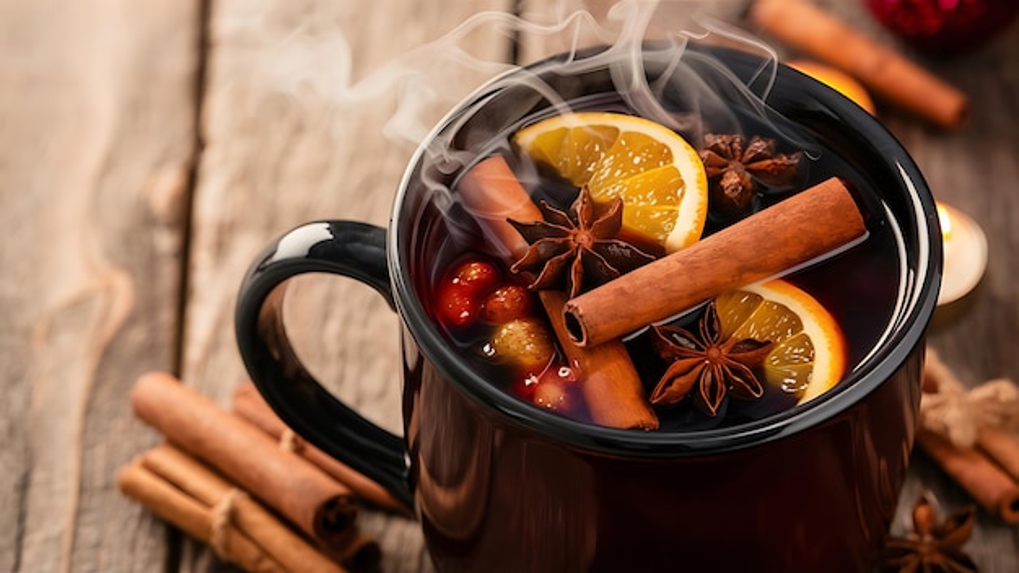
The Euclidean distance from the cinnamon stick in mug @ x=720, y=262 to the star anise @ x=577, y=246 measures 1.0 in.
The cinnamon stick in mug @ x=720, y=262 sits 15.2 in from the camera.
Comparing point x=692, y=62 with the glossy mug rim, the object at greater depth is point x=692, y=62.
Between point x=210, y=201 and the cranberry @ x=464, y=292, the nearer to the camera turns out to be the cranberry @ x=464, y=292.
